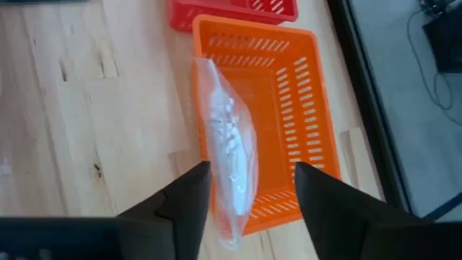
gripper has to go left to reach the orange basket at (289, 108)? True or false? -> False.
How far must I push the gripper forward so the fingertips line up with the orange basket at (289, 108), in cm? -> Roughly 13.4 cm ahead of the tips.
